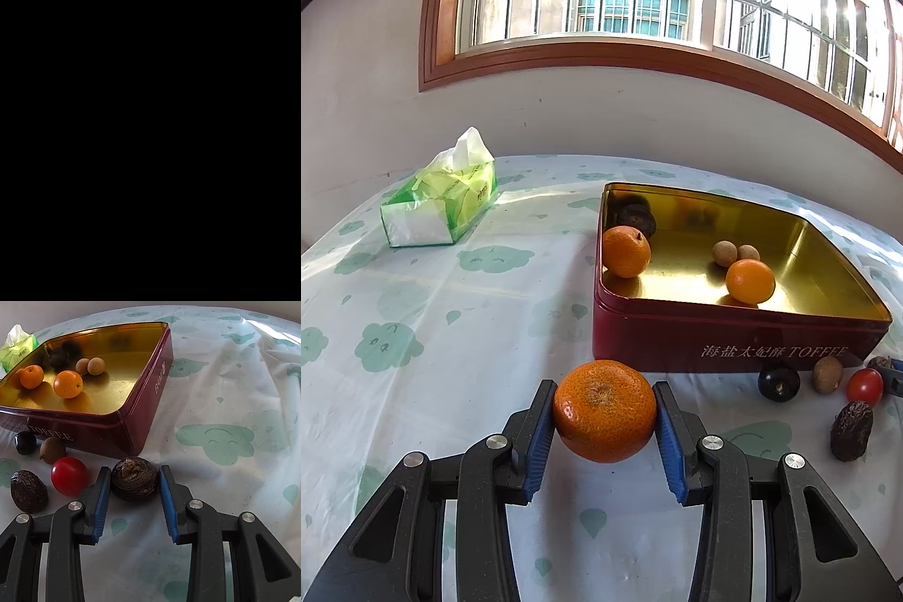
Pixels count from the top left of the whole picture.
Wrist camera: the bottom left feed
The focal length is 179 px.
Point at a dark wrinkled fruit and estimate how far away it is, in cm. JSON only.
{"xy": [135, 482], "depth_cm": 10.9}
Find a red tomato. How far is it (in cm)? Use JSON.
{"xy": [69, 475], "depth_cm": 11.7}
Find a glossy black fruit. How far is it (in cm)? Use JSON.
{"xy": [26, 442], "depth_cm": 16.0}
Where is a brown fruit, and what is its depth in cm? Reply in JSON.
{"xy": [52, 451], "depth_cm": 14.3}
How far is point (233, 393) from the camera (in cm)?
16.6
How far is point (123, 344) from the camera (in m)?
0.254
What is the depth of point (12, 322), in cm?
85.7
